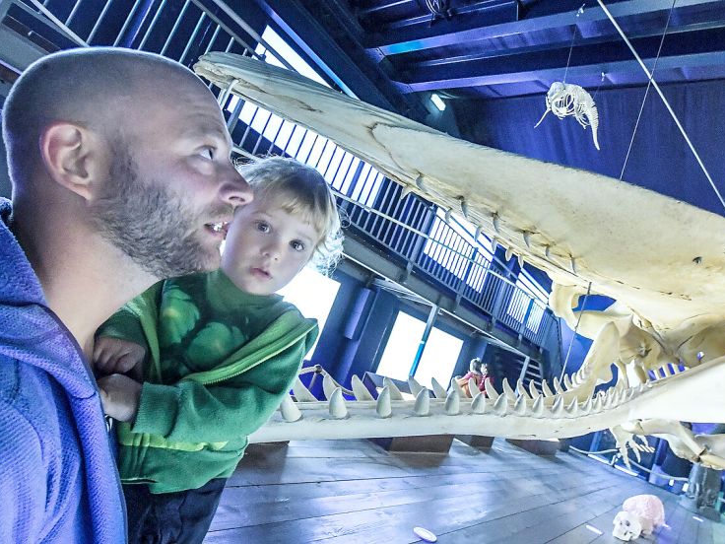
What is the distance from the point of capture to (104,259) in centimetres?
65

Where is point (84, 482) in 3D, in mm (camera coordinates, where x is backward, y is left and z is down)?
(-627, 326, 248)

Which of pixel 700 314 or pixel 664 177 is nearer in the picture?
pixel 700 314

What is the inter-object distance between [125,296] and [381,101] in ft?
25.1

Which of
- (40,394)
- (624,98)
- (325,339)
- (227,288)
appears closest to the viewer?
(40,394)

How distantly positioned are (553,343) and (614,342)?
38.8 feet

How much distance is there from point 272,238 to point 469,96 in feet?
26.1

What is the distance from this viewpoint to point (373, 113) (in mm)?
1170

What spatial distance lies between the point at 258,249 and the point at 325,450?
3.43 meters

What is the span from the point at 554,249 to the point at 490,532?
9.30 ft

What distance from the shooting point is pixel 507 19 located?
5408 millimetres

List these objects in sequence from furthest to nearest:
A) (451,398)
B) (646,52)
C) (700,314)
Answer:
1. (646,52)
2. (700,314)
3. (451,398)

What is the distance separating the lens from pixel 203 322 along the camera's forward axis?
3.47ft

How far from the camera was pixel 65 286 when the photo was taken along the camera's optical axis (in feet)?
2.09

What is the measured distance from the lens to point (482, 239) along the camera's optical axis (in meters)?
9.97

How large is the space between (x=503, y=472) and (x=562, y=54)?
5037mm

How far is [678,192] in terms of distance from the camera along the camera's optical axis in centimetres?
646

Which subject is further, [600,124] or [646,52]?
[600,124]

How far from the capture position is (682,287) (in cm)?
152

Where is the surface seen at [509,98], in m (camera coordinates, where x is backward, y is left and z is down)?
(-7.63, -2.26, -2.67)

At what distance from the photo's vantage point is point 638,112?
5.90m

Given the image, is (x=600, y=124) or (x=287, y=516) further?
(x=600, y=124)

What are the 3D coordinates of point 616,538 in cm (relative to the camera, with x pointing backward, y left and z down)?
(-447, -232, 244)
